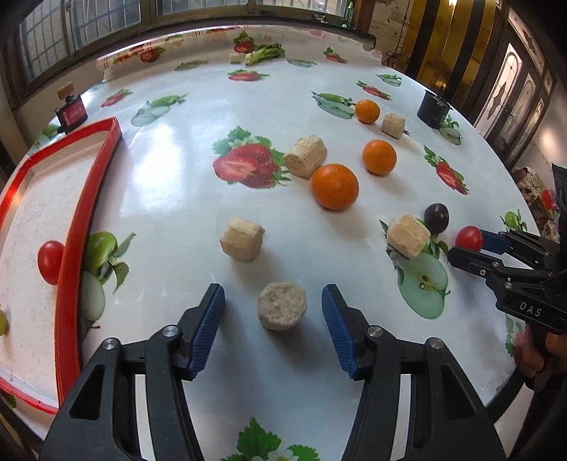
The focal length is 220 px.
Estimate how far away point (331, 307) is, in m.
0.10
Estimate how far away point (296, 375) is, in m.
0.10
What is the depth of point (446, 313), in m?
0.12
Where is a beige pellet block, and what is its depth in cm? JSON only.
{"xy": [282, 310], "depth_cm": 9.9}
